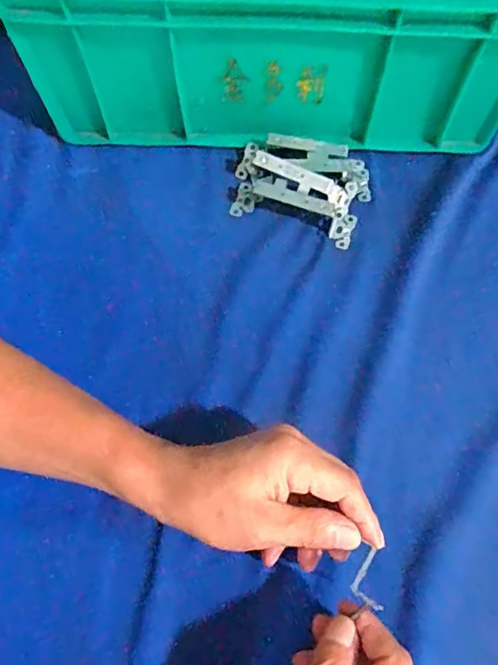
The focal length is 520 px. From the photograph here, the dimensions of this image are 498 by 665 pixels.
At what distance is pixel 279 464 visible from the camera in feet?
0.951

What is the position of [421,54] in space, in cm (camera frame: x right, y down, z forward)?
(13.1, -20.5, 38.7)

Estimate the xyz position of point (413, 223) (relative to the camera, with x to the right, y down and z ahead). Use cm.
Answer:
(14.6, -9.4, 45.1)

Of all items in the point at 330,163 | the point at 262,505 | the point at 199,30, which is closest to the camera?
the point at 262,505

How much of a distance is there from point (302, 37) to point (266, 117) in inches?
3.22

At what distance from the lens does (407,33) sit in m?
0.370

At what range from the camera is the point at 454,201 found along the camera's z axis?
1.496 feet

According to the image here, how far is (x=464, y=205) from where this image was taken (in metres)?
0.455

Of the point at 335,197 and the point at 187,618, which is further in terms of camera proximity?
the point at 335,197

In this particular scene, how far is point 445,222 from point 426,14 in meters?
0.160

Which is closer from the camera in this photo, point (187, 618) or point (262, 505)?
point (262, 505)

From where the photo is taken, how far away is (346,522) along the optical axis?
0.992 ft

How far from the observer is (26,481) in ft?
1.145

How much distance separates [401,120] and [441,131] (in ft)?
0.125

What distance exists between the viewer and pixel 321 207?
1.403 ft

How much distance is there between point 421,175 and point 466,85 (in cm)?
8.1

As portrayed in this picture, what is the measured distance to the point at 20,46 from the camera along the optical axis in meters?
0.397

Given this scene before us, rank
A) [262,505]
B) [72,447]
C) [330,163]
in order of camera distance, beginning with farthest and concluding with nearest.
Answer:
1. [330,163]
2. [72,447]
3. [262,505]

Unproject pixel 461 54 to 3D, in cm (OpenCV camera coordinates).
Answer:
(15.9, -20.5, 38.5)

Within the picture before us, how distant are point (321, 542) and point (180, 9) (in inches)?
14.07

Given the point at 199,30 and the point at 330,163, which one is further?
the point at 330,163

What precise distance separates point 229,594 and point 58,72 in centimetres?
40.4

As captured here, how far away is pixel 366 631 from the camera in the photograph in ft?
0.911
